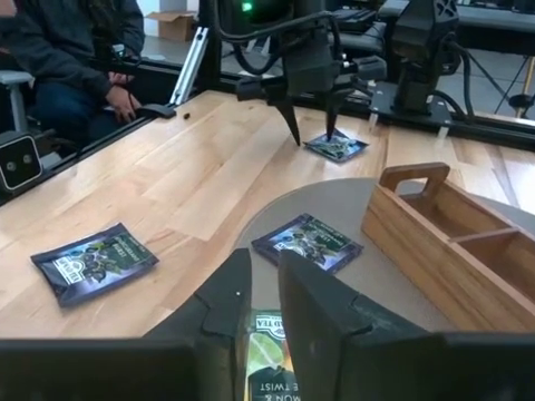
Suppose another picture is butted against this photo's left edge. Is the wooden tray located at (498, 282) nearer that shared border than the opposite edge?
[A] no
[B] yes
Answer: A
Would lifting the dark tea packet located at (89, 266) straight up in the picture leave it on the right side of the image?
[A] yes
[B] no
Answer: B
